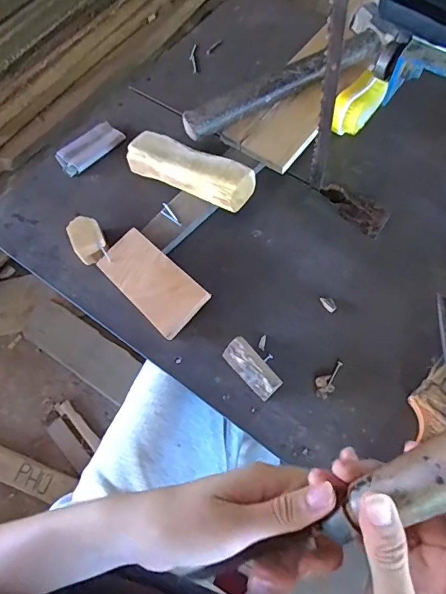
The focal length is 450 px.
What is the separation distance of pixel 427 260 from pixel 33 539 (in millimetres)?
507

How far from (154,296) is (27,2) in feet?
4.143

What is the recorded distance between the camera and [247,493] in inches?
10.27

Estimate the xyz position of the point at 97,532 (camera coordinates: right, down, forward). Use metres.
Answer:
(-0.074, 0.139, 0.264)

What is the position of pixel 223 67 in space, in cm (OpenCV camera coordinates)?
(0.1, -37.8, 73.7)

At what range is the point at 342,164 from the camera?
0.633 m

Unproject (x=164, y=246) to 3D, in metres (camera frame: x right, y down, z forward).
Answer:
(-0.074, -0.064, 0.567)

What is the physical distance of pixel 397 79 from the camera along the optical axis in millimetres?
396

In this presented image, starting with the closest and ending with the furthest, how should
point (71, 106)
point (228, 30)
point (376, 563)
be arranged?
point (376, 563), point (228, 30), point (71, 106)

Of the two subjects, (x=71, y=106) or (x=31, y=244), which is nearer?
(x=31, y=244)

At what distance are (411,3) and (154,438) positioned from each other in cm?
49.2

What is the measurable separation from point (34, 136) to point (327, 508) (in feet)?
4.572

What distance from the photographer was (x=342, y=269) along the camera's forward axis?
0.563 meters

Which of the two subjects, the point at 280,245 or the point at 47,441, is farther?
the point at 47,441

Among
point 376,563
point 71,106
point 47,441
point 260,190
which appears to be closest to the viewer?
point 376,563

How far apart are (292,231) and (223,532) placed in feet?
1.355

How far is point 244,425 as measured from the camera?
0.494 meters

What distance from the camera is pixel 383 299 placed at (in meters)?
0.540

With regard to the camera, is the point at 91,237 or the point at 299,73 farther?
the point at 299,73

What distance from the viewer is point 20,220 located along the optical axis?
1.971ft

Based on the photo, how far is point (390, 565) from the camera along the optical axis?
212 millimetres

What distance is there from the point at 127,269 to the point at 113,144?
222 millimetres

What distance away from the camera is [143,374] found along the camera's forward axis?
0.565m
